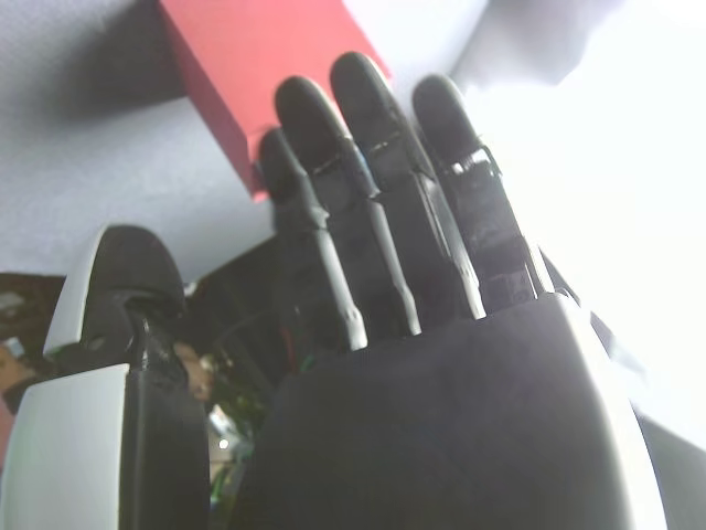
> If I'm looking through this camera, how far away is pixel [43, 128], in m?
Around 0.233m
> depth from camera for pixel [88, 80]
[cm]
Around 22.5cm
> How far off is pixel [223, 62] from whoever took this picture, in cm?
Around 20.4cm
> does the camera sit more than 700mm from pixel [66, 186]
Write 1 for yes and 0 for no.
0
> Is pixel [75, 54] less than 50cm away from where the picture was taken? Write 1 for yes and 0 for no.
1
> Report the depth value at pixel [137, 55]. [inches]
Around 9.1in
